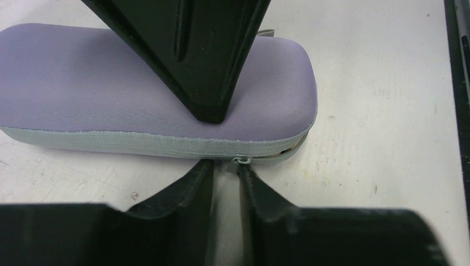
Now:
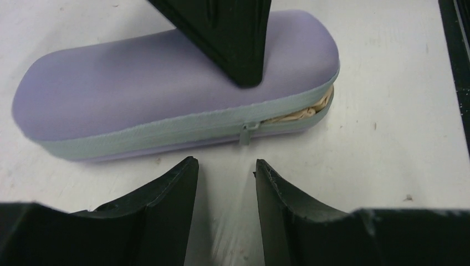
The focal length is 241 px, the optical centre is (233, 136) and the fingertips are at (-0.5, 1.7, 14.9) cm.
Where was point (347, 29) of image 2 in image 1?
[359, 74]
